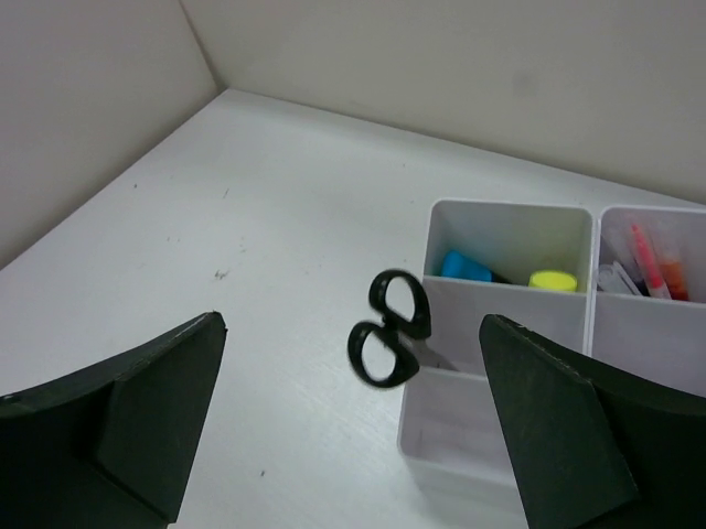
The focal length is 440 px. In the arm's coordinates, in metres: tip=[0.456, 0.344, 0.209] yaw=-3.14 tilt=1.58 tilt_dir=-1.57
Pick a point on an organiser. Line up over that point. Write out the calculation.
Organiser: pixel (648, 336)
Going straight down, the gripper lands at: (397, 454)
Error right in the picture ≈ 0.151 m
Error up in the picture ≈ 0.052 m
Picture right, in the arm's axes = (cos(yaw), sin(yaw)) = (cos(-3.14), sin(-3.14)) = (-1.000, -0.002)
Picture up, in the arm's axes = (-sin(yaw), cos(yaw)) = (0.002, -1.000)
Move = error right × picture right + error up × picture up = 0.151 × (-1.000, -0.002) + 0.052 × (0.002, -1.000) = (-0.151, -0.052) m
Target = tip + move = (0.456, 0.344) + (-0.151, -0.052) = (0.305, 0.292) m
Length of the move = √((-0.151)² + (-0.052)²) = 0.160 m
Lined up already (within 0.02 m)? 0.160 ≥ 0.02, so no
